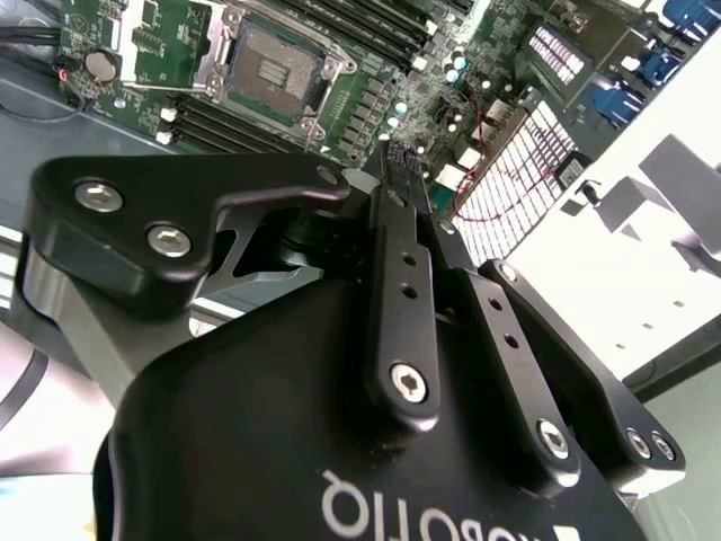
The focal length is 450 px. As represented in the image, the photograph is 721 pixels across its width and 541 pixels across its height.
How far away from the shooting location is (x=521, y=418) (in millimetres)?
76

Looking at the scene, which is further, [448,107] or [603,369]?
[448,107]

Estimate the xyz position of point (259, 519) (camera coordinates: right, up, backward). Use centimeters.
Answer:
(-1.2, -2.9, -5.2)

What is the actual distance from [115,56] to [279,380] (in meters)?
0.34

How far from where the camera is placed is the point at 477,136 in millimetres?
325

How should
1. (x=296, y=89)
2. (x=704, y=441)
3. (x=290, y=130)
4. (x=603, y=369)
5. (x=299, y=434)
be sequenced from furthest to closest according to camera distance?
(x=704, y=441) > (x=290, y=130) > (x=296, y=89) > (x=603, y=369) > (x=299, y=434)

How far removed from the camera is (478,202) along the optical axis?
1.018ft

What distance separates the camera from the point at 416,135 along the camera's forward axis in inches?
13.56

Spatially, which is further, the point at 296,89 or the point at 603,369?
the point at 296,89

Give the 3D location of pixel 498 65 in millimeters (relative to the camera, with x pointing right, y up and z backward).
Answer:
(98, 141, -308)

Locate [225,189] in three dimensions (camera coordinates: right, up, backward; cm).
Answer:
(-2.7, 1.6, -9.2)

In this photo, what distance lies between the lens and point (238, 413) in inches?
2.42

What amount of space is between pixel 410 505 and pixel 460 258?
0.07m

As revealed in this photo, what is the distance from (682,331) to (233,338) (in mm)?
572

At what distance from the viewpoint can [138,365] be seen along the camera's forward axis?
0.07 meters

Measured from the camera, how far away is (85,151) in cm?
31.3

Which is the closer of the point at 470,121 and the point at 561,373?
the point at 561,373

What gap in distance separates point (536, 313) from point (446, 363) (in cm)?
3.8

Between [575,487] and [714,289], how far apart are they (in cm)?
49.5

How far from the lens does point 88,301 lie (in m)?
0.07

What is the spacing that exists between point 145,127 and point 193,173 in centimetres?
30.5

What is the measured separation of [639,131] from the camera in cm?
17.9

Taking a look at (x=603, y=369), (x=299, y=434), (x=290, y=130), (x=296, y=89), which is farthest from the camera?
(x=290, y=130)
